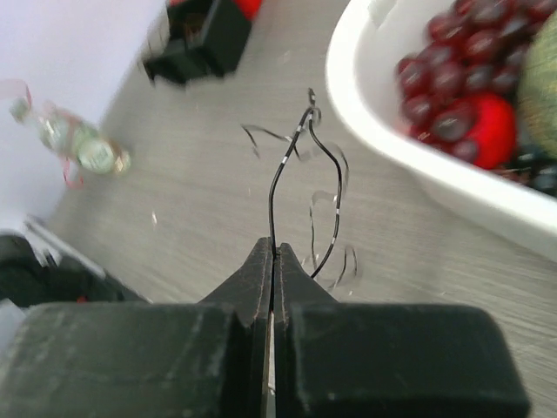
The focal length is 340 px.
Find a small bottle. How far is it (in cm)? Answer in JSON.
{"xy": [64, 132], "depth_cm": 49.8}
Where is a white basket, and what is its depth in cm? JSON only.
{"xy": [378, 30], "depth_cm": 22.8}
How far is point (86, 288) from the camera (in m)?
0.487
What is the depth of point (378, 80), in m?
0.235
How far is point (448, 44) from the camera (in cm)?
22.4
